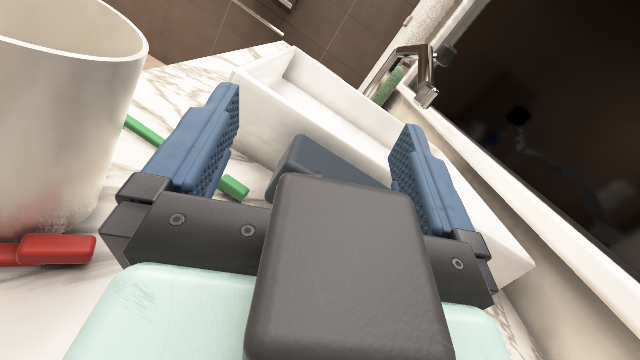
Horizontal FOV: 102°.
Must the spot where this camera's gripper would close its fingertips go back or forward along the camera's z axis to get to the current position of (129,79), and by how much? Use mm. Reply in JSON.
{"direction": "back", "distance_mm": 30}

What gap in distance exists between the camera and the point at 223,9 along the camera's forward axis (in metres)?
2.029

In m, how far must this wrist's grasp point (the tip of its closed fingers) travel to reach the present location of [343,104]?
0.600

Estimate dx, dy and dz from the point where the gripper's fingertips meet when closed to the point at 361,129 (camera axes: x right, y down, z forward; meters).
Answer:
(0.120, -0.114, 0.602)

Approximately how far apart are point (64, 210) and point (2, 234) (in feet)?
0.084

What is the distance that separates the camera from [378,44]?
208.6 centimetres

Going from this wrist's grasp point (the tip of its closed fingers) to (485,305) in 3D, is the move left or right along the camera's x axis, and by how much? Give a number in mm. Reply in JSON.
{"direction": "right", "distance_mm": 44}

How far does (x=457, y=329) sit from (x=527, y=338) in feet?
1.625

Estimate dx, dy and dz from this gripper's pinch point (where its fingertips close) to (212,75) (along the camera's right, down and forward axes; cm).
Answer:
(-19.2, -15.4, 30.9)

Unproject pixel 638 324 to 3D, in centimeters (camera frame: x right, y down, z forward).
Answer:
(34.7, 15.7, 28.3)

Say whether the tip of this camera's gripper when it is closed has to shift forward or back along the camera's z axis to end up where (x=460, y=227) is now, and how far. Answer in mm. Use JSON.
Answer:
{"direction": "back", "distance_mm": 55}

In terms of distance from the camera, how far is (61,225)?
15.3 cm

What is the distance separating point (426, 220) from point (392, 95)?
1.703m

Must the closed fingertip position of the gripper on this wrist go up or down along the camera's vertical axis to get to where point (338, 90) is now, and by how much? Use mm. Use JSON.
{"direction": "up", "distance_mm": 210}

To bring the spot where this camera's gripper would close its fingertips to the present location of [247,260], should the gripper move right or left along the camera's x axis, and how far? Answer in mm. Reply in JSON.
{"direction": "left", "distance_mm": 18}

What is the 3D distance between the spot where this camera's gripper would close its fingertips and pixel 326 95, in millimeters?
594

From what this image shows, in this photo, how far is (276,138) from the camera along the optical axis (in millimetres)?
320

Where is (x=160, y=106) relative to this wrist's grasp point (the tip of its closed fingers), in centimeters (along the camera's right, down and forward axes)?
(-19.1, -5.5, 15.6)

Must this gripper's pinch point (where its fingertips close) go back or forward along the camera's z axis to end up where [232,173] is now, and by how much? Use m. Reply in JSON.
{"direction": "forward", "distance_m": 0.139}

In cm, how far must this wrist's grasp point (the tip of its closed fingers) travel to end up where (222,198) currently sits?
15.0
